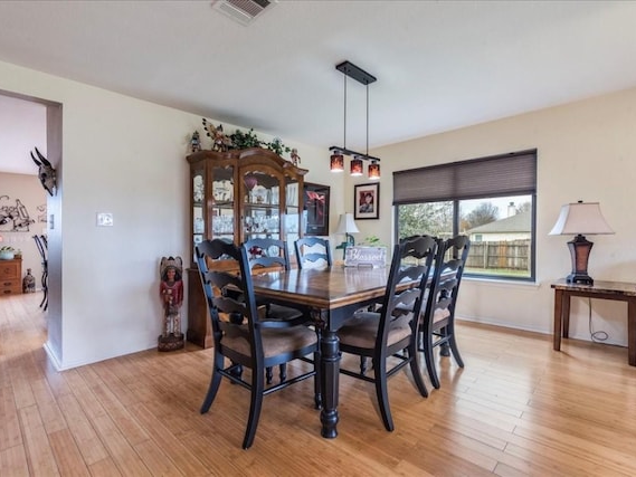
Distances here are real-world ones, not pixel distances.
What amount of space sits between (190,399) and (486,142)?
392cm

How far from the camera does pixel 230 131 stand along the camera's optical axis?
12.4 feet

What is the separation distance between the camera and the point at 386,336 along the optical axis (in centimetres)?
180

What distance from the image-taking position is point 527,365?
265cm

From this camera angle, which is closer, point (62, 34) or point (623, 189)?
point (62, 34)

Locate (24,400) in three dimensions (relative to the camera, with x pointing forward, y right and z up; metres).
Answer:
(2.14, -1.90, -1.05)

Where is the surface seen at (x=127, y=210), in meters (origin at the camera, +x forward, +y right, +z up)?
(3.01, -1.73, 0.25)

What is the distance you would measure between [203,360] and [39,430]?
1.16 metres

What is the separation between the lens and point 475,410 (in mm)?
1984

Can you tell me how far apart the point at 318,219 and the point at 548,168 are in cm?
285

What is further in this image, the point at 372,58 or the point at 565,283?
the point at 565,283

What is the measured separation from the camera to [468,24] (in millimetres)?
1997

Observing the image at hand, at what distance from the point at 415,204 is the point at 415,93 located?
1844 millimetres

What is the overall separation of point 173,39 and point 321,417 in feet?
8.04

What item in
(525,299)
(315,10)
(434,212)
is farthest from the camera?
(434,212)

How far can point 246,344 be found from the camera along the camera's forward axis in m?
1.79

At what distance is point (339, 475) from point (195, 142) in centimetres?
303

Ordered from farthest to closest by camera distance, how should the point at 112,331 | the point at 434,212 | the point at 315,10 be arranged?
1. the point at 434,212
2. the point at 112,331
3. the point at 315,10

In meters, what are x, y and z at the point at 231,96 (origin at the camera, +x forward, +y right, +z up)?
(3.05, -0.79, 1.31)

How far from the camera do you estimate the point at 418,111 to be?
3.44 m

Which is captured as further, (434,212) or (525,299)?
(434,212)

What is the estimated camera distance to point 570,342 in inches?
127

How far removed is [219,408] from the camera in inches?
79.9
